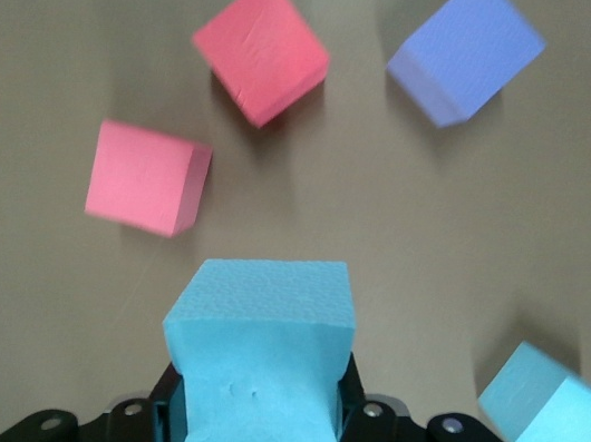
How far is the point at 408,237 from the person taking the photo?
0.333 meters

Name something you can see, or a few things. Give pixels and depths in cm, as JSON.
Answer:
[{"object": "light blue block", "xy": [260, 332], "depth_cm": 13.8}]

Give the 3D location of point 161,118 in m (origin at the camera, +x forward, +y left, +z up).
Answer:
(0.324, 0.101, 0.077)

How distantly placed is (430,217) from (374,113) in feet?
0.296

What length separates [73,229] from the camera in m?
0.337

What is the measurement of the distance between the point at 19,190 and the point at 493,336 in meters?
0.391

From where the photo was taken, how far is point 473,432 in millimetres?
103

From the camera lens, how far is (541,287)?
336mm

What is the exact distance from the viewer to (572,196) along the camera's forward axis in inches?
12.84

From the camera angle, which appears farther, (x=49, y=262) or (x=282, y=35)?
(x=49, y=262)

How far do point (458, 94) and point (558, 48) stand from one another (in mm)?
116

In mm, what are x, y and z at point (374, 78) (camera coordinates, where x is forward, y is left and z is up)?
(317, -57, 104)

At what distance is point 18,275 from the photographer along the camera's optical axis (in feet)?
1.127

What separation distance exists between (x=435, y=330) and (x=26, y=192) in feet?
1.116

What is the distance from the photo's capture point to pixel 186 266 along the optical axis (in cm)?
34.0

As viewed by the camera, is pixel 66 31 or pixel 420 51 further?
pixel 66 31

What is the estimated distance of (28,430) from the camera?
0.339ft

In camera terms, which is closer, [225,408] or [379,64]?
[225,408]
